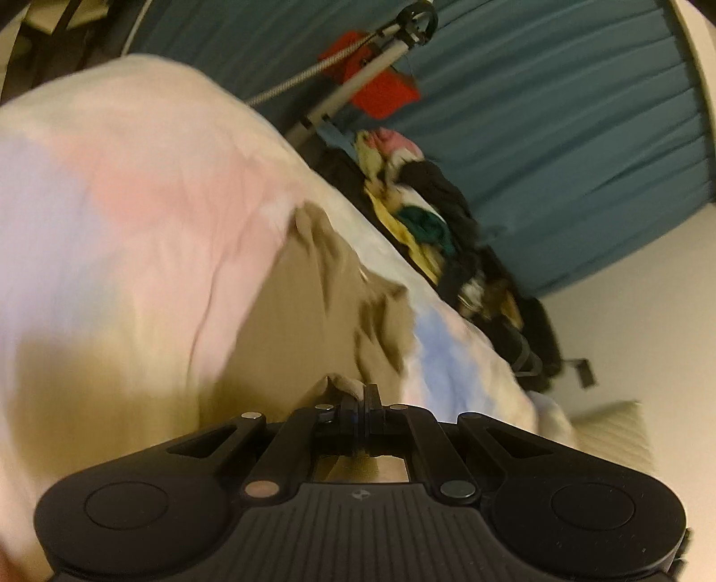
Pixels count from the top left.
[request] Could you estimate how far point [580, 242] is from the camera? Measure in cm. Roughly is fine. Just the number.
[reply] 166
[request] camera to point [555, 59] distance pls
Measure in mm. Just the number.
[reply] 1011
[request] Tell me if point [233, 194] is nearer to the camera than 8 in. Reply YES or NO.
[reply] NO.
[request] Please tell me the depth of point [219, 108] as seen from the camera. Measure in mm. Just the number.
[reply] 418
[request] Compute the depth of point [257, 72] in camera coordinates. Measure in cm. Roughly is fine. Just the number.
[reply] 124
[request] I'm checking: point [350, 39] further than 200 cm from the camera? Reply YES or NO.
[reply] NO.
